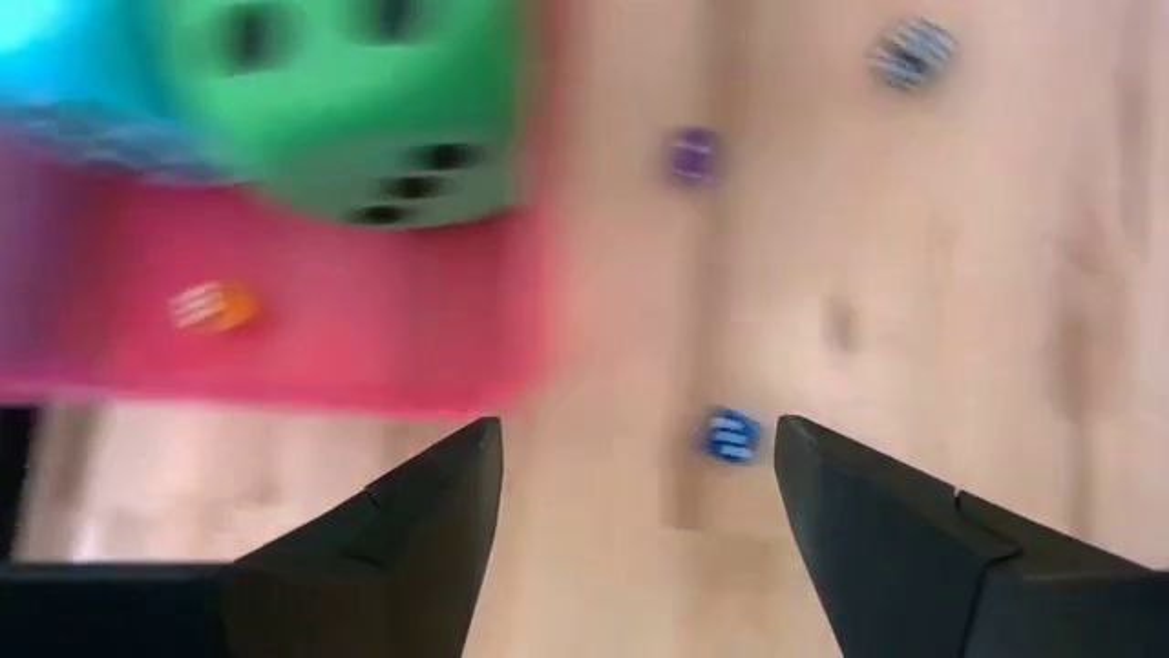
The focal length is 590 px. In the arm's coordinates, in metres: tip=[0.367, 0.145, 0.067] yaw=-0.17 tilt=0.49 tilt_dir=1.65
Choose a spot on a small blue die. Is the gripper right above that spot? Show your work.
Small blue die: pixel (729, 439)
Going straight down, the gripper lands at: (656, 427)
Error right in the picture ≈ 0.022 m
Error up in the picture ≈ -0.003 m
Picture right, in the arm's axes = (cos(yaw), sin(yaw)) = (cos(-0.17), sin(-0.17)) = (0.986, -0.169)
Picture up, in the arm's axes = (-sin(yaw), cos(yaw)) = (0.169, 0.986)
Move = error right * picture right + error up * picture up = 0.022 * (0.986, -0.169) + (-0.003) * (0.169, 0.986) = (0.021, -0.007) m
Goal = tip + move = (0.367, 0.145) + (0.021, -0.007) = (0.388, 0.138) m
Length of the move = sqrt(0.021^2 + (-0.007)^2) = 0.022 m
Lined up (within 0.02 m)? 0.022 >= 0.02, so no
